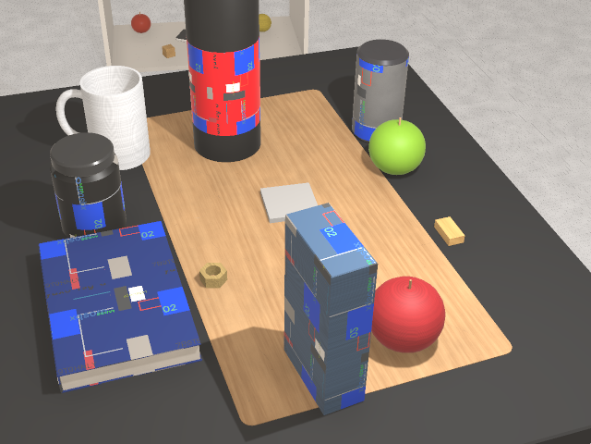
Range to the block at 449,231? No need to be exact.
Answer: 966 mm
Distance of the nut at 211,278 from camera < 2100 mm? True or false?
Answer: True
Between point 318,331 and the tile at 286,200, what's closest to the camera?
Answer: Point 318,331
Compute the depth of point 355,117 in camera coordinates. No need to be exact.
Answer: 1117 mm
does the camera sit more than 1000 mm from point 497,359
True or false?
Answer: False
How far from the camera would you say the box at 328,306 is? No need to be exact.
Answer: 690 mm
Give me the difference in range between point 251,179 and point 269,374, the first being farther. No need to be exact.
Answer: 246 mm
